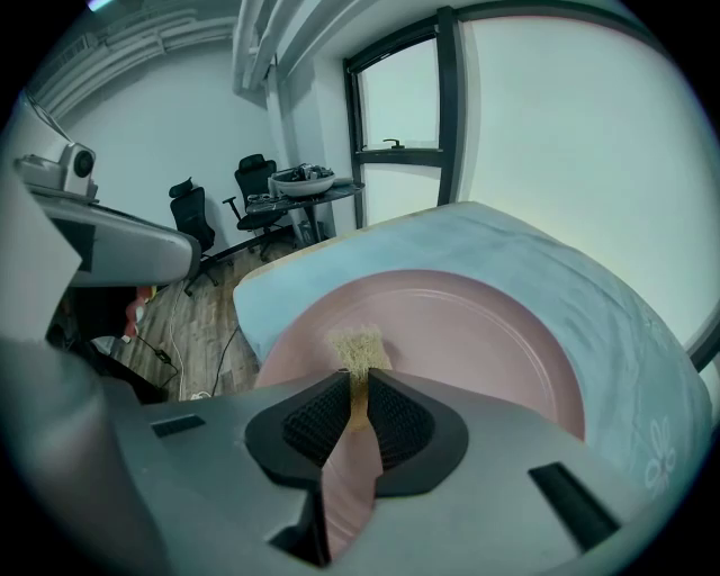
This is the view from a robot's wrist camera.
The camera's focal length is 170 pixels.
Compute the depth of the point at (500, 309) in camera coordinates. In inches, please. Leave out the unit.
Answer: 5.7
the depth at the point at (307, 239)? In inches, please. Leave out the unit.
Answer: 67.5
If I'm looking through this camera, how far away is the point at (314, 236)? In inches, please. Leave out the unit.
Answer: 46.2
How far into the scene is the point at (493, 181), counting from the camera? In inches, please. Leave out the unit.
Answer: 24.5
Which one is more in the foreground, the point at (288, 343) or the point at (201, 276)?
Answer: point at (288, 343)
